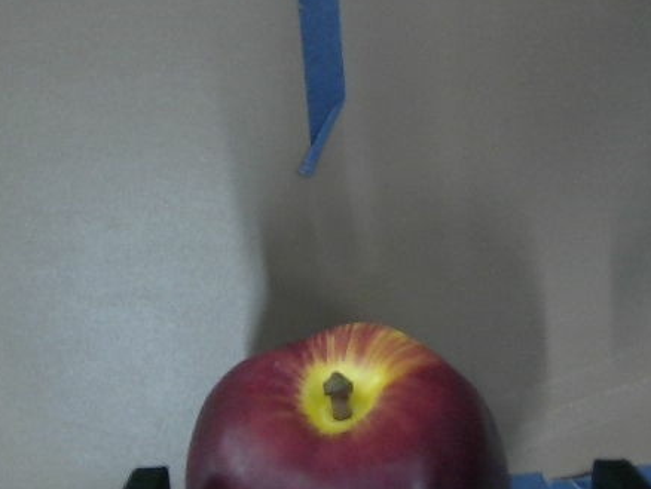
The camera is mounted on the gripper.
- What distance is the spot at (296,9) from the camera at? No need to be exact. Reply in plain English.
- Estimated at 17 cm.
- What depth would a depth sensor at the camera report for the spot at (207,268)? No need to be exact. Reply in plain English.
- I'd estimate 19 cm.
- What's the depth of the spot at (431,107) in this frame? No need to be exact. Reply in plain English.
- Estimated at 17 cm.
- Give me the range from the camera to the spot at (149,237). No need to be exact. Reply in plain English.
- It's 18 cm away.
- Tell me the distance from the viewpoint to the spot at (266,326). No need to be exact. Reply in plain English.
- The camera is 19 cm from the spot at (266,326).
- Tell me how far into the scene the spot at (633,243) sits, measured from the camera. No need to be exact. Reply in plain English.
- Around 18 cm.
- I want to know how far the spot at (572,23) is from the camera. No need to be exact. Reply in plain English.
- Roughly 17 cm.
